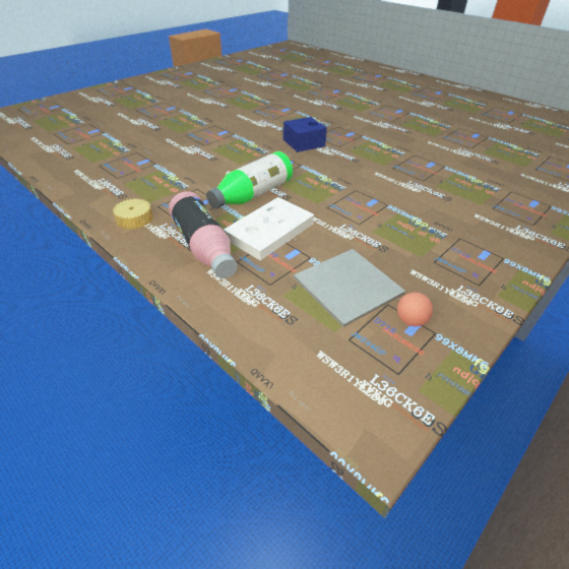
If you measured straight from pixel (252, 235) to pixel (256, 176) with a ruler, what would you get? ~12.3 centimetres.
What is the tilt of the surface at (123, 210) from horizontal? ~0°.
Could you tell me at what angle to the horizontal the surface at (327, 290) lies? ~0°.
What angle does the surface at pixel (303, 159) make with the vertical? ~90°.
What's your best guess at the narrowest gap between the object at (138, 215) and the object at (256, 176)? ~8.6 centimetres.
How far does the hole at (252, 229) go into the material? ~0.7 centimetres.
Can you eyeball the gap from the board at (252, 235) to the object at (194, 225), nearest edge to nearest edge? ~0.8 centimetres.
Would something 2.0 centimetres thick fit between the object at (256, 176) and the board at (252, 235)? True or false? True.
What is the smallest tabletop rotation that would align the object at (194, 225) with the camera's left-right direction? ~62°.
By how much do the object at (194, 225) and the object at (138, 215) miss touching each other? ~3.6 centimetres.
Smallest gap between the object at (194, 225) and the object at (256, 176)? ~1.6 centimetres.
